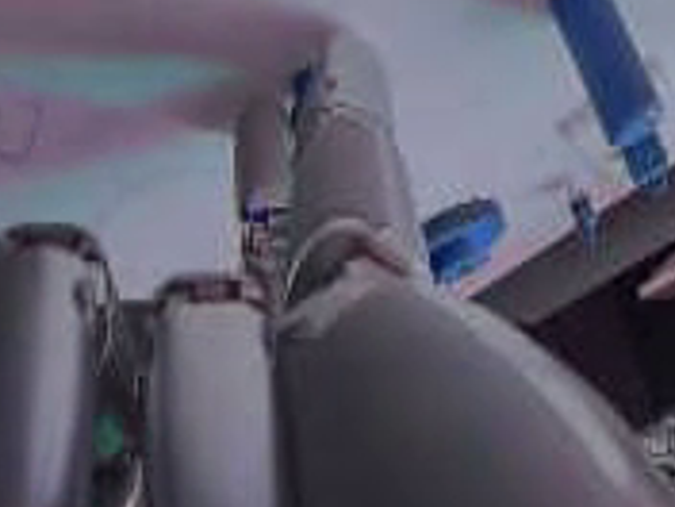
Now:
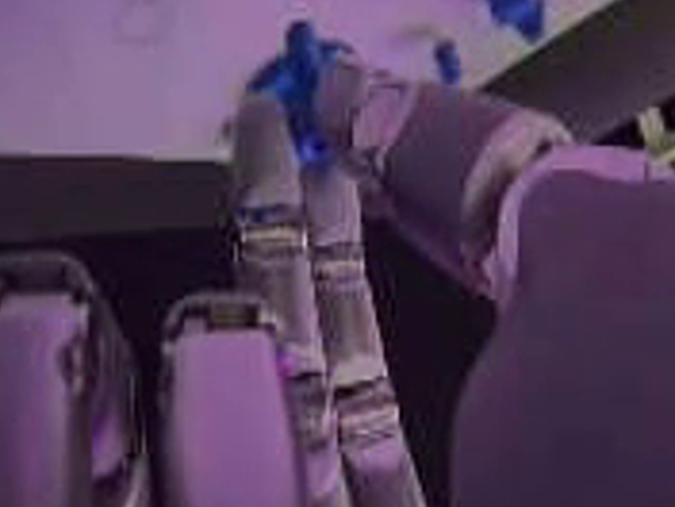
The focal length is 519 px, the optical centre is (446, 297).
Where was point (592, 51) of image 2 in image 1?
out of view
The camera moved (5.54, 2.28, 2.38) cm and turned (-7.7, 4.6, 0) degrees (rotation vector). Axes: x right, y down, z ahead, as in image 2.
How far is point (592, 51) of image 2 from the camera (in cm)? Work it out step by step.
In image 1: out of view, so can't triangulate
Depth by eye ≈ 39.4 cm
